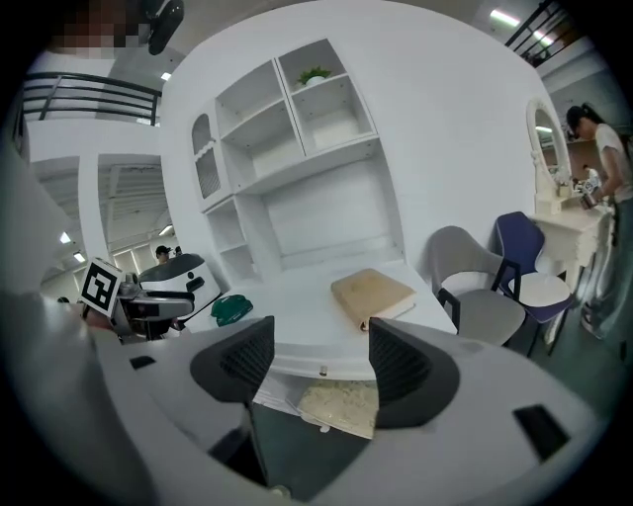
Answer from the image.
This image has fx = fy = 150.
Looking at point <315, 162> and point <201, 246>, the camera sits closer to point <315, 162>.
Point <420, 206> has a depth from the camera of 70 cm.
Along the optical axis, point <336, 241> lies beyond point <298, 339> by 52 cm.
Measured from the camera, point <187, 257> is 93 cm away.
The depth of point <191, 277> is 90 cm.
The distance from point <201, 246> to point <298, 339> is 135 cm.
